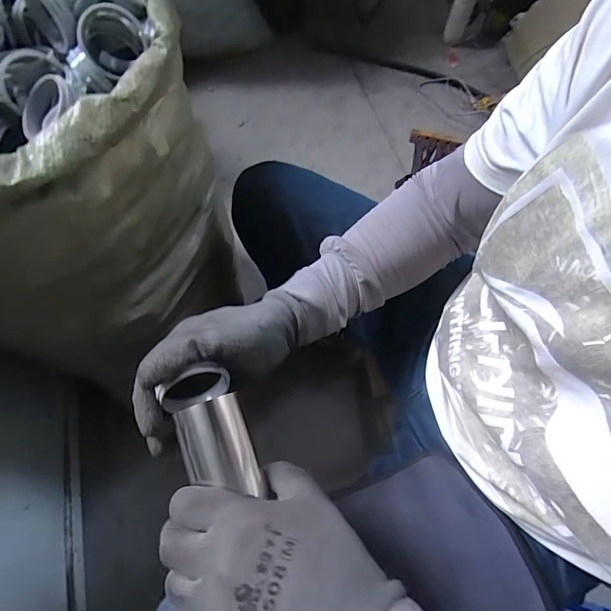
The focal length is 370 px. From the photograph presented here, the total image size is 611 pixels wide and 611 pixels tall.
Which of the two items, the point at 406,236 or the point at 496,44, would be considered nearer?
the point at 406,236

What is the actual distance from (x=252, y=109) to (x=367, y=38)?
2.145 ft

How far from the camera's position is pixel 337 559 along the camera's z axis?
22.0cm

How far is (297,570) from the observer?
0.689 ft

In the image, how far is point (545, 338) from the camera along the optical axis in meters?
0.26

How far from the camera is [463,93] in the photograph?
124.2 centimetres

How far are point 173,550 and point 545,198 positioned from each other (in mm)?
341

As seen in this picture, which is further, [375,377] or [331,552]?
[375,377]

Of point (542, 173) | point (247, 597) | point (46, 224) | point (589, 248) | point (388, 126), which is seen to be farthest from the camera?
point (388, 126)

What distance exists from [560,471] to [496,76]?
1415 mm

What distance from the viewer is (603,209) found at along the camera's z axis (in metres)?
0.22

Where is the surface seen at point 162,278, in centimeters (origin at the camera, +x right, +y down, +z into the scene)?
(-18.7, -3.6, 48.4)

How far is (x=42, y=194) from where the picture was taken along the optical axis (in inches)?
11.57

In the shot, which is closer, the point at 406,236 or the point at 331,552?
the point at 331,552

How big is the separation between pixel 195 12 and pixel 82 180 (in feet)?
3.97

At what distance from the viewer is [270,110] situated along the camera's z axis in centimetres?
124.8

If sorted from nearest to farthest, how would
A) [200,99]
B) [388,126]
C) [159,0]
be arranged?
[159,0] < [200,99] < [388,126]

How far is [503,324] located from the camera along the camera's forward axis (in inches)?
13.16

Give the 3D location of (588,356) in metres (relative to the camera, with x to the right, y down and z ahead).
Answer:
(0.175, 0.032, 0.229)

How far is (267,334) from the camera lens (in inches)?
12.58

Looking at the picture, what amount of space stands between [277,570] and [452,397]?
0.791 ft

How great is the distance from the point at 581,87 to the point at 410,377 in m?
0.33

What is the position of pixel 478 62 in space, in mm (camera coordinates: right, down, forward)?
(619, -869, 1321)
